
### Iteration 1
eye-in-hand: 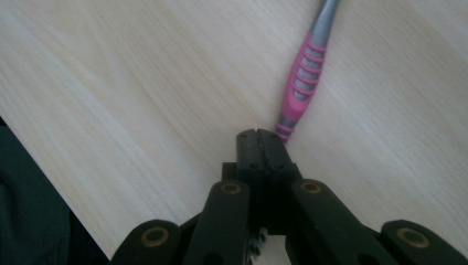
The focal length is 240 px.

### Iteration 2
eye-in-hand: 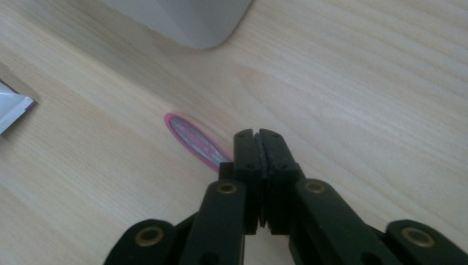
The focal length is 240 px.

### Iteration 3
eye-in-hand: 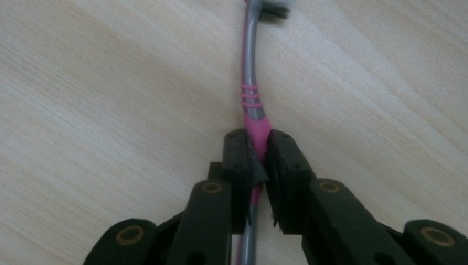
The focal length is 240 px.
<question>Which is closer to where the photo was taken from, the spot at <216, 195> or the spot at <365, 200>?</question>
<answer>spot at <216, 195></answer>
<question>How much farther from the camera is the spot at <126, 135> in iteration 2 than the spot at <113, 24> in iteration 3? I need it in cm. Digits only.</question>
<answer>4.6</answer>
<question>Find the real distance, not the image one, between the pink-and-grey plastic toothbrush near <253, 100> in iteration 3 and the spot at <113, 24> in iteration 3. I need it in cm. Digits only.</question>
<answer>7.1</answer>
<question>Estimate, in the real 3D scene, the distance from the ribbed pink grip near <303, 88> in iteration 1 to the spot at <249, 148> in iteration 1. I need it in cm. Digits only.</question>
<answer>4.6</answer>
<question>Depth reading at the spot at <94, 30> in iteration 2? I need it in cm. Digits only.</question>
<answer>15.7</answer>
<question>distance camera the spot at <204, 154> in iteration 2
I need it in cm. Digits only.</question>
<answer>14.4</answer>
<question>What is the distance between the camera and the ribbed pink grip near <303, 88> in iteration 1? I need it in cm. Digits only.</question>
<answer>11.2</answer>
